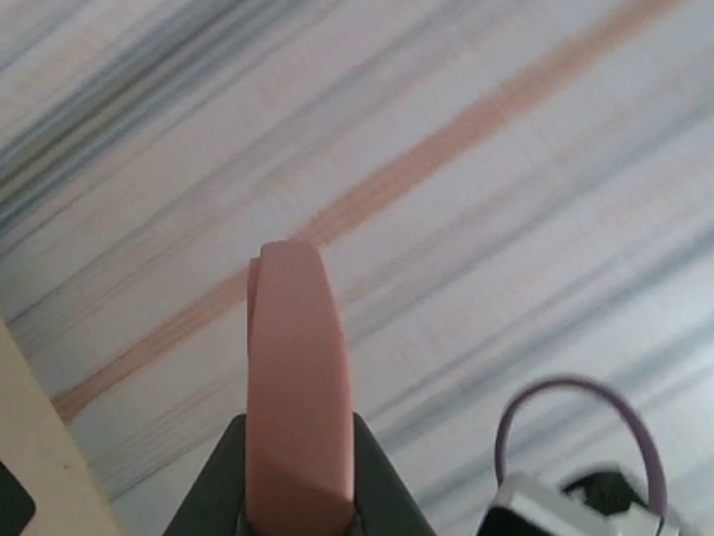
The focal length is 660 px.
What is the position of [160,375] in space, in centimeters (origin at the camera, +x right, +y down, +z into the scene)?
(-22.3, 12.2, 73.5)

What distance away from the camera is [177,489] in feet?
2.430

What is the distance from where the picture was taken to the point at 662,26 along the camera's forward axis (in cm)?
67.3

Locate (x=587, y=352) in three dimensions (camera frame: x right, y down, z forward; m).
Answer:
(0.230, 0.083, 0.698)

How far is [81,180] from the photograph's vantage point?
2.389 ft

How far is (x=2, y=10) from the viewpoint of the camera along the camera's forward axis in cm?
48.7

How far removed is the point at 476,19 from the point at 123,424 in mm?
593

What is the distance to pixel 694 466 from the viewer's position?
2.283ft

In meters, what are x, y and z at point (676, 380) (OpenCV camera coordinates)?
(0.313, 0.110, 0.693)

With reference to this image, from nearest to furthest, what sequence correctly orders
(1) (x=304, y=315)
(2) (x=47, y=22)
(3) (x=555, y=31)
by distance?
1. (1) (x=304, y=315)
2. (2) (x=47, y=22)
3. (3) (x=555, y=31)

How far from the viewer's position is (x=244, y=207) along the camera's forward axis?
2.351 ft

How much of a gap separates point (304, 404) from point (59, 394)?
76.2 centimetres

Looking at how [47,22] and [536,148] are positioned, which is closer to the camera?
[47,22]

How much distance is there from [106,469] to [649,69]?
72.8 cm

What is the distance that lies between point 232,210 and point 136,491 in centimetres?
33.9

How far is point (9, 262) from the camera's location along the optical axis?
0.741 meters

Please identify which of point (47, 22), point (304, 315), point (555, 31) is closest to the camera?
point (304, 315)

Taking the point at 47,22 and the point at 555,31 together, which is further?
the point at 555,31

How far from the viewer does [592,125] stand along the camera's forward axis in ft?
2.246

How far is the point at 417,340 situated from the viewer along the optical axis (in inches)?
27.99

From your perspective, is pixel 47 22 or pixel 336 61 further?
pixel 336 61

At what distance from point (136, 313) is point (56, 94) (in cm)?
25.7
